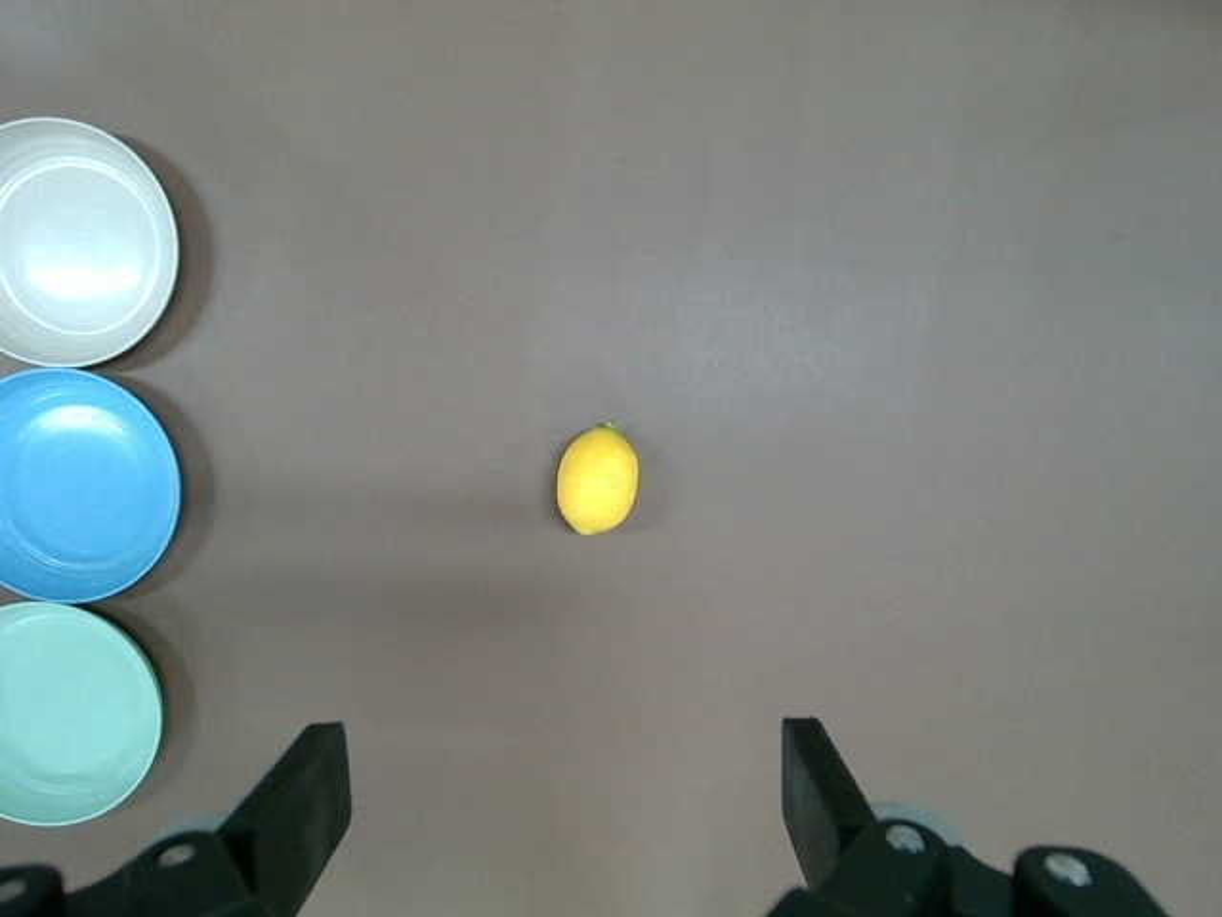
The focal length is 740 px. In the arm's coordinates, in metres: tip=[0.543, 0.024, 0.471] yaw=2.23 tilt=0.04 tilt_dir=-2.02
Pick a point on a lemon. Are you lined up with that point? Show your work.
Lemon: at (596, 478)
Going straight down, the gripper lands at: (607, 498)
Gap right in the image ≈ -0.008 m
Gap up in the image ≈ 0.015 m
Image right, in the arm's axes = (cos(yaw), sin(yaw)) = (cos(2.23), sin(2.23)) = (-0.612, 0.790)
Image up, in the arm's axes = (-sin(yaw), cos(yaw)) = (-0.790, -0.612)
Move = gap right · image right + gap up · image up = -0.008 · (-0.612, 0.790) + 0.015 · (-0.790, -0.612) = (-0.007, -0.015) m
Goal = tip + move = (0.543, 0.024) + (-0.007, -0.015) = (0.536, 0.009) m
Length of the move = √((-0.007)² + (-0.015)²) = 0.017 m
Lined up (within 0.02 m)? 0.017 < 0.02, so yes
